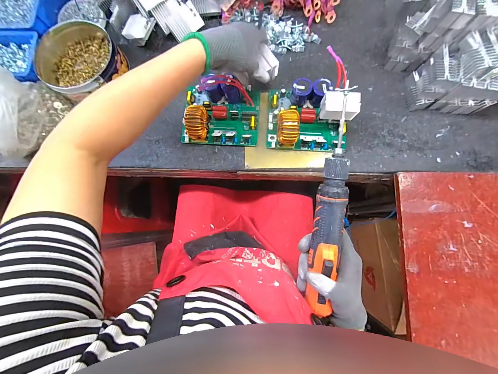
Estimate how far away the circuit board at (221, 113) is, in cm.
40.2
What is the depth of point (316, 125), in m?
0.354
